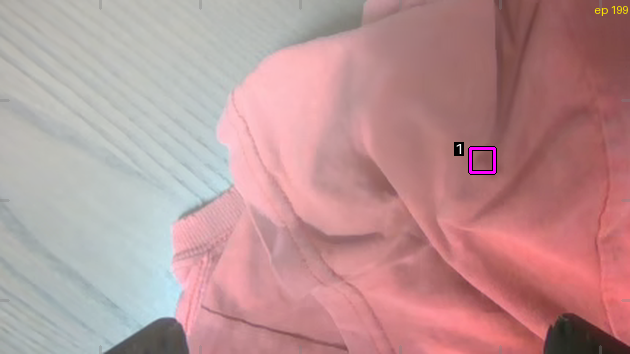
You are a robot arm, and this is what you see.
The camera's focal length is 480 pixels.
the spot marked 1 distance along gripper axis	83 millimetres.
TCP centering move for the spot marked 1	Right by 41 millimetres, up by 2 millimetres.
